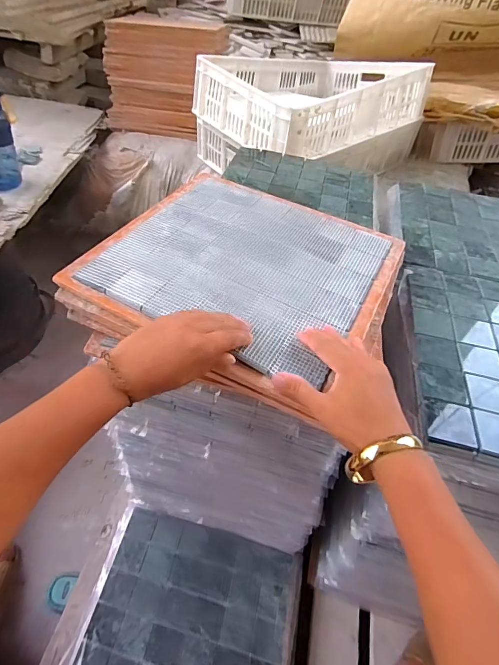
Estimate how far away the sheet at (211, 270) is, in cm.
51.7
